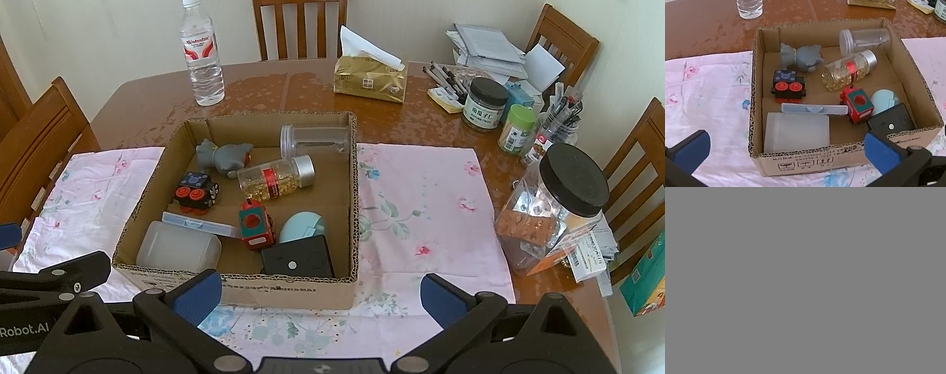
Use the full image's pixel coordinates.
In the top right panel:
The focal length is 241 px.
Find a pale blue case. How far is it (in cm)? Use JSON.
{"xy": [814, 109], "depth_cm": 32.7}
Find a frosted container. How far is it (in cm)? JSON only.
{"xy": [796, 133], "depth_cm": 30.1}
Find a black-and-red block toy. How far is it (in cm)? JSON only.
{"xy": [788, 87], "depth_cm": 36.2}
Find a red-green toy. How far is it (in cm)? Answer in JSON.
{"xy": [857, 105], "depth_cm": 31.8}
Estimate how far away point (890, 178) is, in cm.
7.0
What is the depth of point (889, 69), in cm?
41.7
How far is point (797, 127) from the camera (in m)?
0.306
